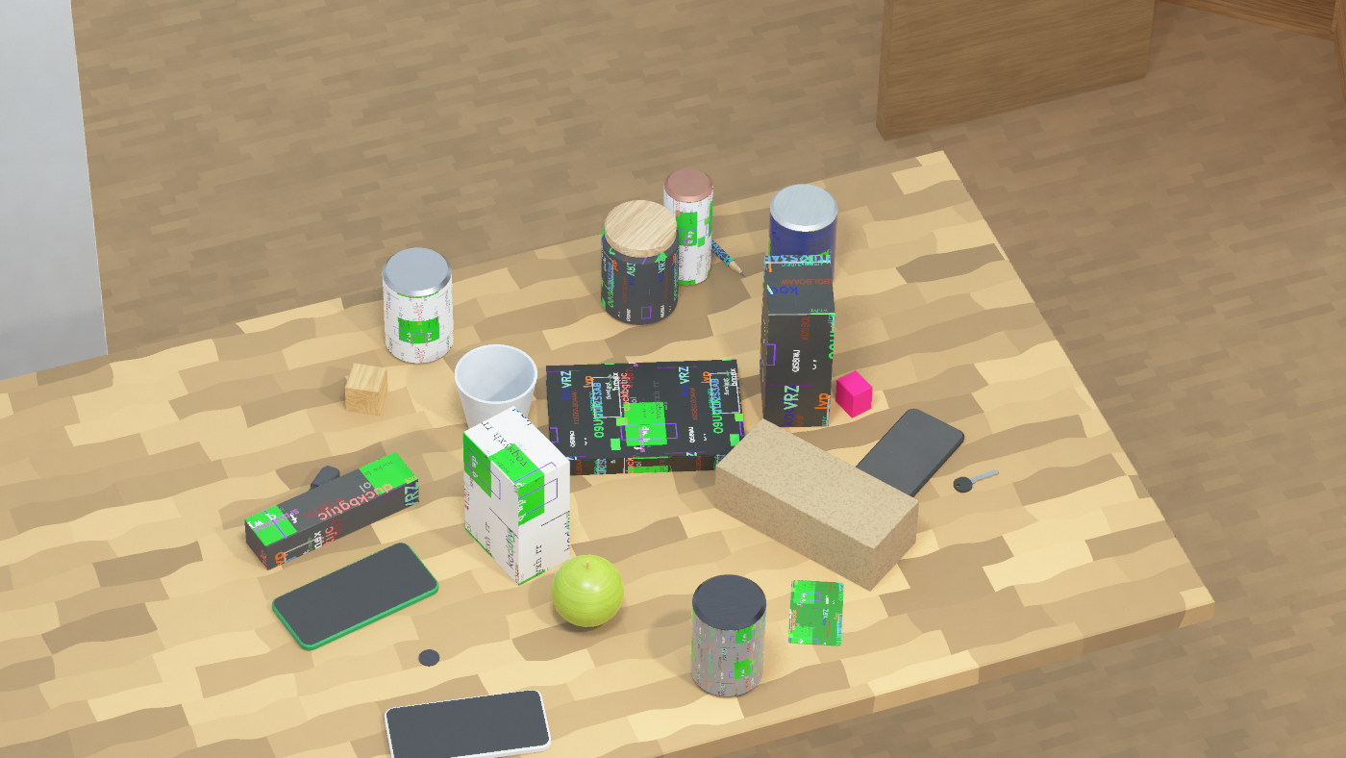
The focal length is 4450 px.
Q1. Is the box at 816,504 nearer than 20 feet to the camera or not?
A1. Yes.

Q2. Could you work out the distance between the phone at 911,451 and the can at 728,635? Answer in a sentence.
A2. The phone at 911,451 and the can at 728,635 are 1.3 feet apart.

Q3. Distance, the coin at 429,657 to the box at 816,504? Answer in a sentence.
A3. A string stretched from the coin at 429,657 to the box at 816,504 would measure 1.4 feet.

